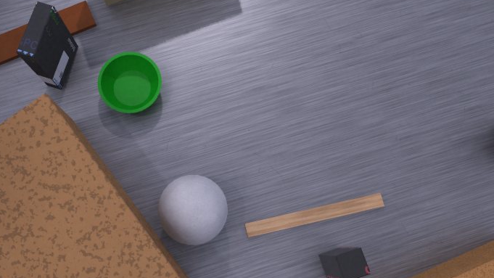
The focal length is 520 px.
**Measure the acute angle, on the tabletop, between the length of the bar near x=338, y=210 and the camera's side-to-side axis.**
14 degrees.

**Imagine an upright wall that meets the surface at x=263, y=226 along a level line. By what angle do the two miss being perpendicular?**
0 degrees.

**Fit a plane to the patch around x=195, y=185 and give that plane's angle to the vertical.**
50 degrees.

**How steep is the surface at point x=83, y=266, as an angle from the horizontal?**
0 degrees.

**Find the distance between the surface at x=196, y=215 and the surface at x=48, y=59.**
0.17 m.

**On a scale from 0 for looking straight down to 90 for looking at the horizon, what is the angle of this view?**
13 degrees.

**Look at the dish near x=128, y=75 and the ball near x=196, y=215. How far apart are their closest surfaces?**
0.07 m.

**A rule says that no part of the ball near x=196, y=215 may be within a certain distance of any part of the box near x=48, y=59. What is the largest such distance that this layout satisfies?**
0.13 m.

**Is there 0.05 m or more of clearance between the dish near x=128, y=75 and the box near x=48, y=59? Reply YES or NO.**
NO.

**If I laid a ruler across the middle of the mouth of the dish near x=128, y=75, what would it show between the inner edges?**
0.05 m.

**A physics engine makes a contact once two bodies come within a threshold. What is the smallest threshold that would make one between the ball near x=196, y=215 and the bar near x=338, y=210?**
0.02 m.

